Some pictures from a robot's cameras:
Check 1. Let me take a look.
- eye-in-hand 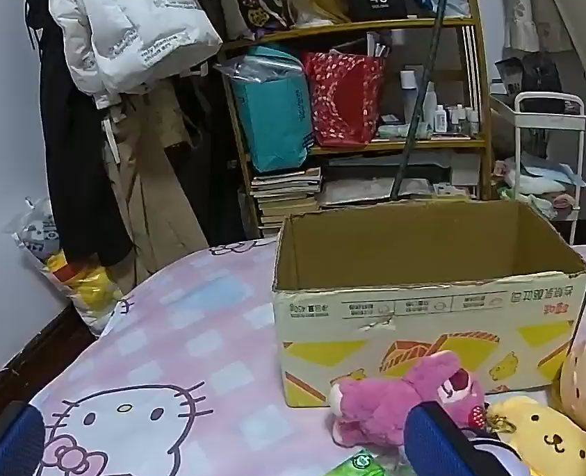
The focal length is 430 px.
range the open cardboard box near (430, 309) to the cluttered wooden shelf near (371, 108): 35.8 in.
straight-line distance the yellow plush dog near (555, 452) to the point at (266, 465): 8.3 in.
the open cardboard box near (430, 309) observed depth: 10.9 in.
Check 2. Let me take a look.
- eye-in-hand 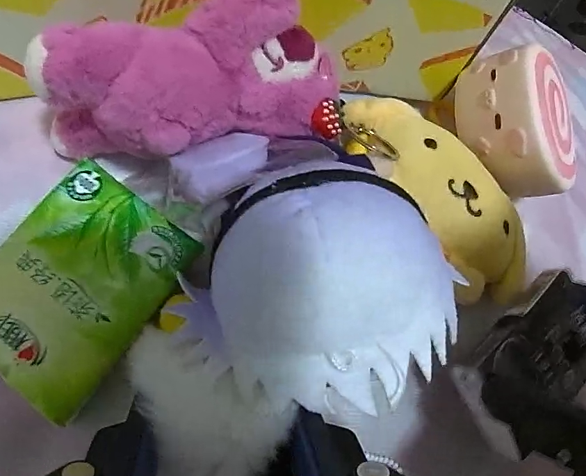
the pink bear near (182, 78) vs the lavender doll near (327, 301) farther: The pink bear.
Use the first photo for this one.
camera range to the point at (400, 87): 46.9 in.
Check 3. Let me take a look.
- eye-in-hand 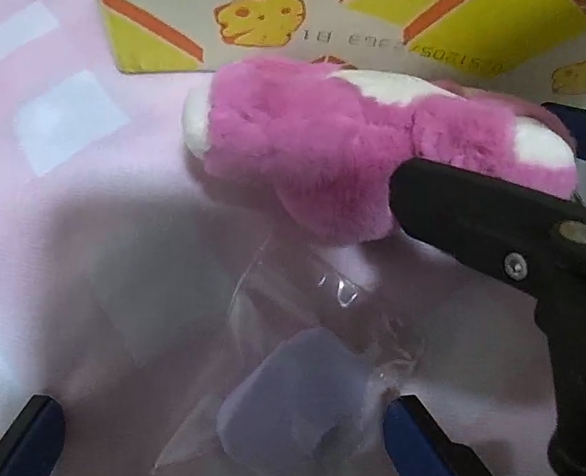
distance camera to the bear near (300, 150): 3.6 in.
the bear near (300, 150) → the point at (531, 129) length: 2.1 in.
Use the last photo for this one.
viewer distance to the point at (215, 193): 5.0 in.
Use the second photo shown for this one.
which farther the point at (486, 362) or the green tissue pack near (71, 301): The point at (486, 362).
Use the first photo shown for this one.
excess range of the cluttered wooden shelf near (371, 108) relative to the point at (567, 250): 31.2 in.
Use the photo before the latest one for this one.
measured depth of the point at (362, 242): 3.8 in.
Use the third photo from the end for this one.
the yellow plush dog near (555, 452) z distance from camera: 8.8 in.
